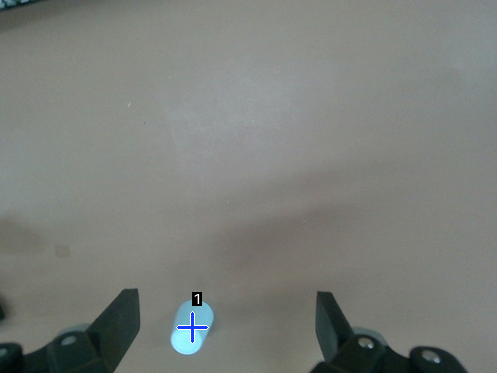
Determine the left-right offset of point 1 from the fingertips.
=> left by 9.1 centimeters
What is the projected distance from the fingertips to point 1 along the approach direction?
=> 34.9 centimeters
